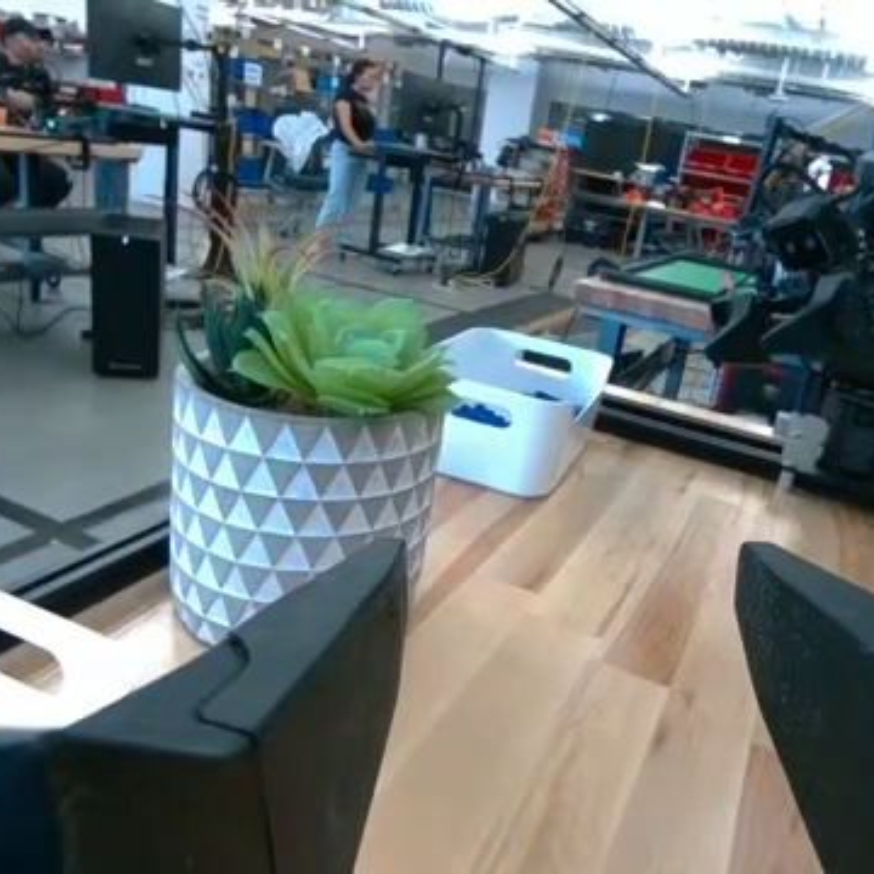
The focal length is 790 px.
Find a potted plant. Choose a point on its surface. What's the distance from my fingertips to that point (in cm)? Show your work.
Where the fingertips would meet: pixel (587, 581), depth ≈ 11.0 cm
Potted plant: pixel (311, 396), depth ≈ 33.6 cm
Ahead = object depth - fingertip depth = 33.6 - 11.0 = 22.6 cm
Right of the fingertips ≈ -9.7 cm
Down from the fingertips ≈ -3.9 cm
Straight-line distance = √(ahead² + right² + down²) = √(22.6² + (-9.7)² + (-3.9)²) = 24.9 cm
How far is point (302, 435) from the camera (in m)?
0.332
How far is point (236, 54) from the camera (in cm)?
493.0
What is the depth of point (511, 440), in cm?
59.0
